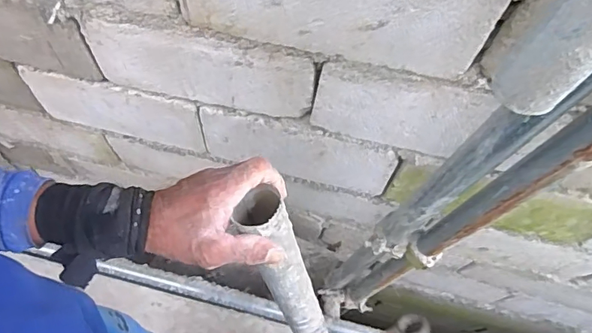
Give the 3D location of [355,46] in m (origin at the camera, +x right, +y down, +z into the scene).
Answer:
(0.077, -0.160, 0.664)

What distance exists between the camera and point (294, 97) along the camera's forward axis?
0.809m

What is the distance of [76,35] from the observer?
770 mm

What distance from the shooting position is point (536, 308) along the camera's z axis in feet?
4.982

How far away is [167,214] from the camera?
0.382 metres

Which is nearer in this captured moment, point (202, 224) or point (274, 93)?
point (202, 224)

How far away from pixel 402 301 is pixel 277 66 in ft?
4.310

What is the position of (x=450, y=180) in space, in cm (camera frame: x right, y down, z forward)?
(19.9, 2.0, 64.8)

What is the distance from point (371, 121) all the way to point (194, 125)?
36.1 centimetres

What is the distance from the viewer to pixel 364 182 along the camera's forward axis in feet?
3.347

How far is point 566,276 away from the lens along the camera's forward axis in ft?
4.002

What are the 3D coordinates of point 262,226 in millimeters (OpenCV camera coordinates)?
(-28, 50, 387)

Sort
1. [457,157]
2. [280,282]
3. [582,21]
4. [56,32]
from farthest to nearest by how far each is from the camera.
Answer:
[56,32], [457,157], [280,282], [582,21]

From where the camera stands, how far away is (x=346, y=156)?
93.4 centimetres

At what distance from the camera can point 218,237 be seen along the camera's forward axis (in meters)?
0.386

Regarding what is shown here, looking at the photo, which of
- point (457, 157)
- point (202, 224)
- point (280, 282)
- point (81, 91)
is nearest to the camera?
point (202, 224)

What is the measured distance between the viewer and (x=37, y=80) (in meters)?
0.932

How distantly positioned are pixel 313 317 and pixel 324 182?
1.616 ft

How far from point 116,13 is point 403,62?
422mm

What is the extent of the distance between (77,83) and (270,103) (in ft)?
1.317

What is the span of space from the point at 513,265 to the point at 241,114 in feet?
2.641

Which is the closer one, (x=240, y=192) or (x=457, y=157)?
(x=240, y=192)
